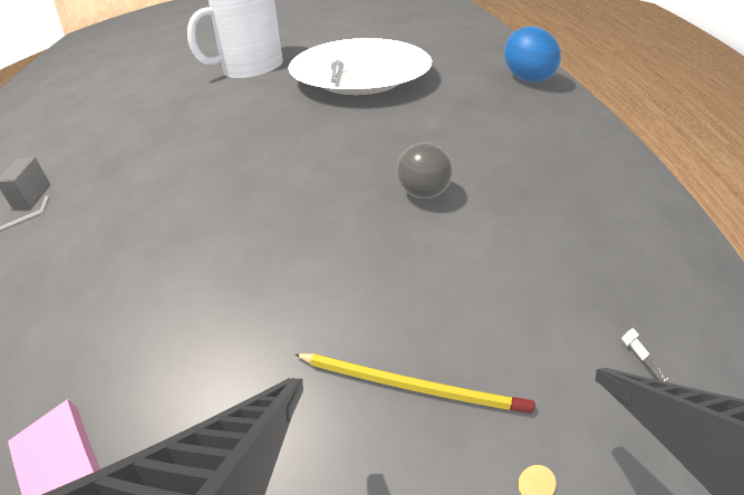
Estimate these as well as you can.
Relative to my fingertips, how far to the side is the pencil near column 419, row 384, in millimeters? A rough figure will do. 8 mm to the left
Would a 200 mm advance of the TCP along its approach vector fall short of the bolt near column 337, row 68? Answer yes or no. Yes
Using the camera on my hand, how far up or down is the bolt near column 337, row 68 from where I point, in millimeters? A rough figure will do. 235 mm up
Is the bolt near column 641, row 352 left or right of the gripper, and by how much, in millimeters? A rough figure will do. 120 mm to the right
